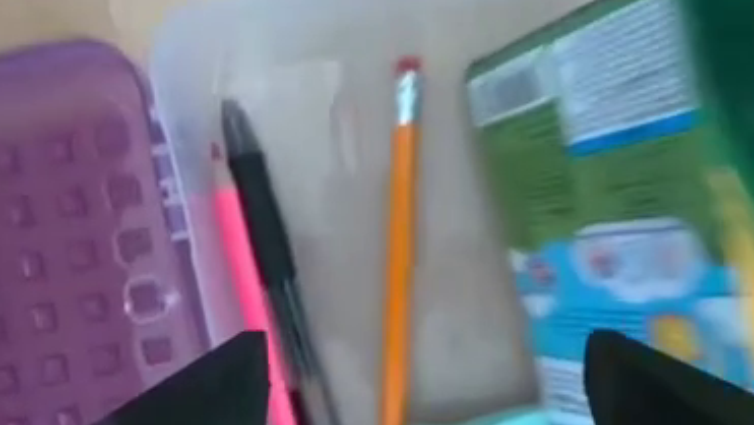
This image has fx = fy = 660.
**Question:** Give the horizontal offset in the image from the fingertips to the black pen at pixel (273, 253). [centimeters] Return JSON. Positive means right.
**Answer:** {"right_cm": -3.8}

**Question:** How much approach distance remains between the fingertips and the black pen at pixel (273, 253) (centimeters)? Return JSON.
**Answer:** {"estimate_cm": 7.7}

